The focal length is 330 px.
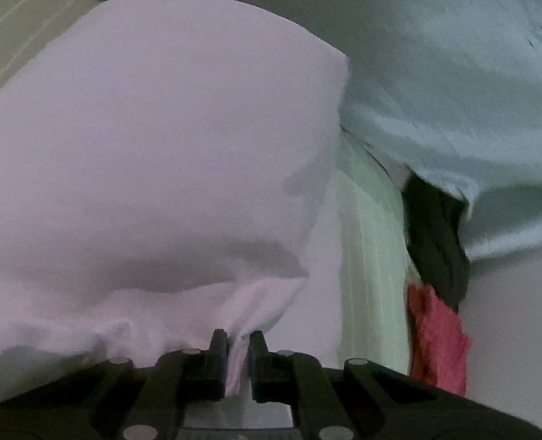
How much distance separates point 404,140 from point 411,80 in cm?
11.7

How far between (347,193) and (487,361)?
1.542ft

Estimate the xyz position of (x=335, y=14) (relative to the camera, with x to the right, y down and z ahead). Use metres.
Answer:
(0.053, -0.158, 0.214)

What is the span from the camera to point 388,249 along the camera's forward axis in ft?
1.335

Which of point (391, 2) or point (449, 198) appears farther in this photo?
point (449, 198)

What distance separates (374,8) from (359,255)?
23.8 cm

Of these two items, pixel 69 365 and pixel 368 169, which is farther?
pixel 368 169

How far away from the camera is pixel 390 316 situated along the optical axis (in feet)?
1.139

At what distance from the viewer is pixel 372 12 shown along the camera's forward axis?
0.670ft

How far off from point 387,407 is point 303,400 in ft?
0.067

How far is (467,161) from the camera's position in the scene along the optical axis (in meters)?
0.400

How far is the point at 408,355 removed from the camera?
35.6cm

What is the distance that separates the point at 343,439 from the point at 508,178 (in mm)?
551

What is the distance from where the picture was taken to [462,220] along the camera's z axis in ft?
1.655

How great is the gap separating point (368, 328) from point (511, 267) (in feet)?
1.509

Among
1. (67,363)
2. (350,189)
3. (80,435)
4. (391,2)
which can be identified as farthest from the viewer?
(350,189)

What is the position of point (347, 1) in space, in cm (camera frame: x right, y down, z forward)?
(6.0, -16.2, 20.0)

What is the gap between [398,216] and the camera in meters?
0.480

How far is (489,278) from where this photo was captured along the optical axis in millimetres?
563

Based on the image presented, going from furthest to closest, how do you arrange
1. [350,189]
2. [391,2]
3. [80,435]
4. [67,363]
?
[350,189] → [391,2] → [67,363] → [80,435]

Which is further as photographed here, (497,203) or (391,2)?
(497,203)

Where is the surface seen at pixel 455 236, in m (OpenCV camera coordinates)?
(0.310, 0.021, 0.486)

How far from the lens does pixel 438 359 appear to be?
34.8 centimetres
